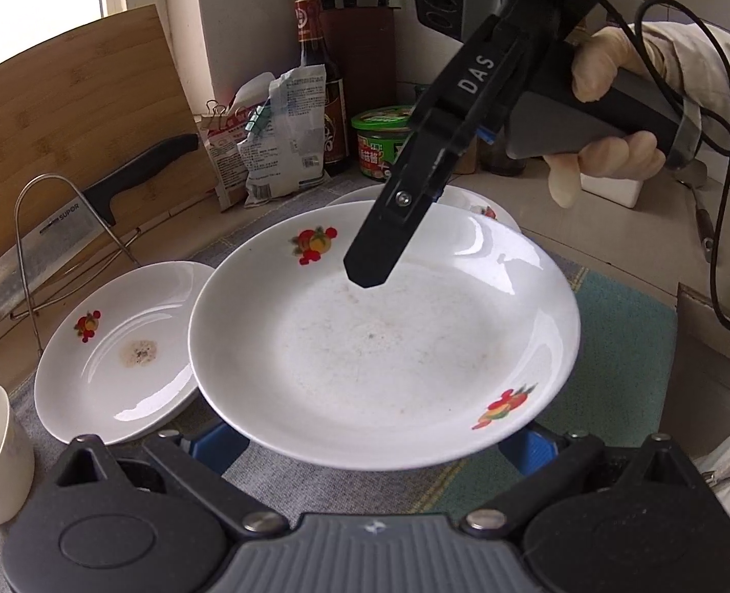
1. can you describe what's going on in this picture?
a black gripper at the bottom is holding up a white plate with fruit decorations, over a counter covered with a cloth. a gloved hand on the right holds another black gripper device whose tip reaches over the plate. more plates, a knife, a wooden board, some packets and a bottle are around the back and left.
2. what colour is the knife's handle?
the knife's handle is black.
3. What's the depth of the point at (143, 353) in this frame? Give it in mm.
261
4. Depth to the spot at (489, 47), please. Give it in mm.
105
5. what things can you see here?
there are white plates, a knife in a wire rack, a wooden board, a few packets, a dark bottle, a tub, a gloved hand and black gripper parts.
